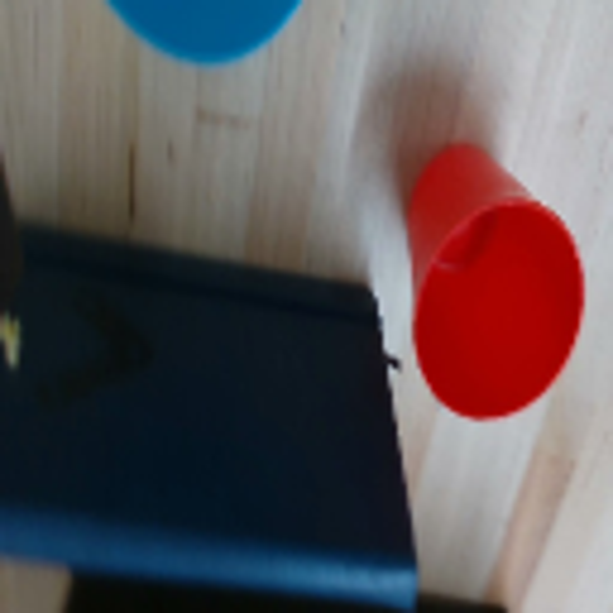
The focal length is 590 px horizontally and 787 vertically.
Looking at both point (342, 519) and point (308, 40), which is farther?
point (308, 40)

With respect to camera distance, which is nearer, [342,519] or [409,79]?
[342,519]

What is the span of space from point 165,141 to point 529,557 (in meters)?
0.304

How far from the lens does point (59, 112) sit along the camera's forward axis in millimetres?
306

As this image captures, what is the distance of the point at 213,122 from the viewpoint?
0.306 m

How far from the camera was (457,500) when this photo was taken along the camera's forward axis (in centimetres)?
38.1

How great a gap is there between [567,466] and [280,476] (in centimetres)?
23.5

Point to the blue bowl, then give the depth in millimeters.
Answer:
(208, 21), 258 millimeters

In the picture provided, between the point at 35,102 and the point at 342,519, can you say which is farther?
the point at 35,102

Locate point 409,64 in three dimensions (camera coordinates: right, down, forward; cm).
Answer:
(5.1, -9.1, 29.9)

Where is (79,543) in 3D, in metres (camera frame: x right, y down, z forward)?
(-0.072, 0.056, 0.187)

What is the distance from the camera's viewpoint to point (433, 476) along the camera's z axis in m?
0.375

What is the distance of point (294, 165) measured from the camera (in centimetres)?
31.6

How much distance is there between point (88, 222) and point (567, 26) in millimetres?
258

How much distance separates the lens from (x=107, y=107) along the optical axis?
0.999 feet

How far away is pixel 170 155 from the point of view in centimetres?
31.3

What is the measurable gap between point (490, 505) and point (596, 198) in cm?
15.7

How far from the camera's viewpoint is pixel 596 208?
32.3 centimetres
